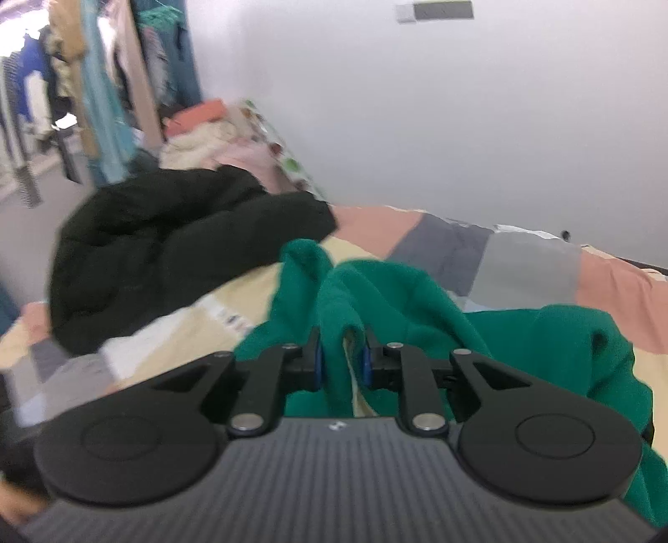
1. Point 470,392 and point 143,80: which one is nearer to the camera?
Point 470,392
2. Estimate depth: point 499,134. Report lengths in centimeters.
119.2 cm
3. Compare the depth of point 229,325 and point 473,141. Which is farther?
Point 473,141
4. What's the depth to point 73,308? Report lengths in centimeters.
40.6 cm
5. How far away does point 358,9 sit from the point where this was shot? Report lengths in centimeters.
113.3 cm
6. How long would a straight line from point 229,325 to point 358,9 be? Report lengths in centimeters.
154.4 cm
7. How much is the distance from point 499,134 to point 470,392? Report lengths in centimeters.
146.5 cm
